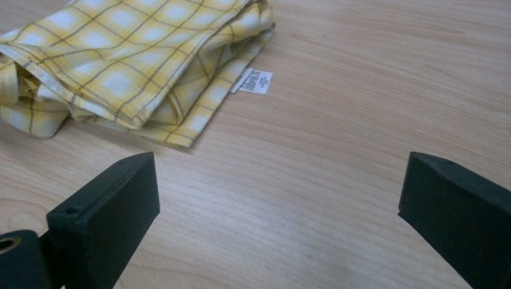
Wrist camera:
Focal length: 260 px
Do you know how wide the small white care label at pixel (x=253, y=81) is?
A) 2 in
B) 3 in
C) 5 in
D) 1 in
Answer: D
